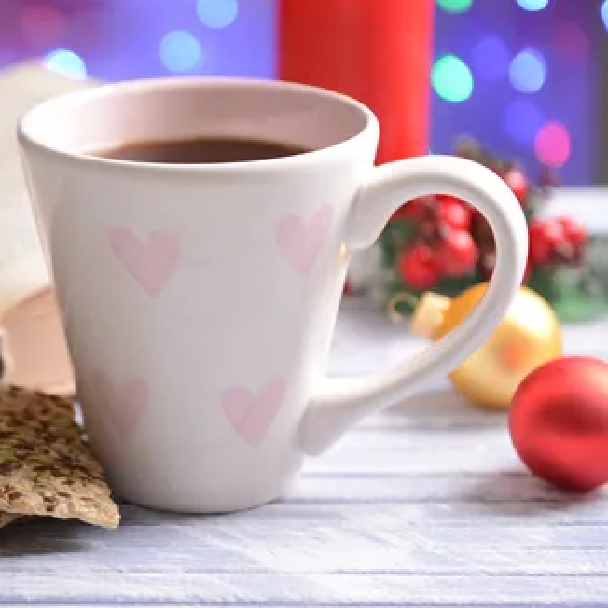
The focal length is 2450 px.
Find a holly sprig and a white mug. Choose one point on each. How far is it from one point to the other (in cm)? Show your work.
Holly sprig: at (470, 245), depth ≈ 80.1 cm
White mug: at (228, 276), depth ≈ 64.2 cm
Gap across the image ≈ 9.1 cm
Depth gap = 80.1 - 64.2 = 15.9 cm
Total distance = sqrt(gap across the image^2 + depth gap^2) = sqrt(9.1^2 + 15.9^2) = 18.3 cm
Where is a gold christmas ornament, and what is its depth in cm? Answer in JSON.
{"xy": [500, 349], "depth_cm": 74.0}
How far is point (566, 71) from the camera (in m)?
1.209
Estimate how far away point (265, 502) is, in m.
0.683
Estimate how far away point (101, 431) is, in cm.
68.1
